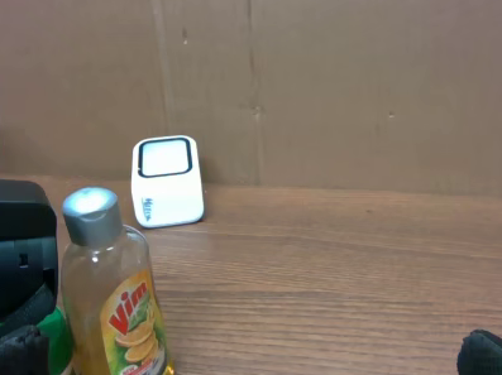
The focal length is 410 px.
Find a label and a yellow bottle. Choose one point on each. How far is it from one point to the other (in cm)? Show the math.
Label: pixel (132, 322), depth ≈ 25.9 cm
Yellow bottle: pixel (106, 278), depth ≈ 24.4 cm
Difference in the image plane ≈ 3.3 cm
Depth difference = 25.9 - 24.4 = 1.5 cm
Straight-line distance = sqrt(difference in the image plane^2 + depth difference^2) = sqrt(3.3^2 + 1.5^2) = 3.6 cm
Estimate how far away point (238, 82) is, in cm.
60.0
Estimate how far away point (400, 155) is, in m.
0.59
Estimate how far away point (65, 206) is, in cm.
23.3
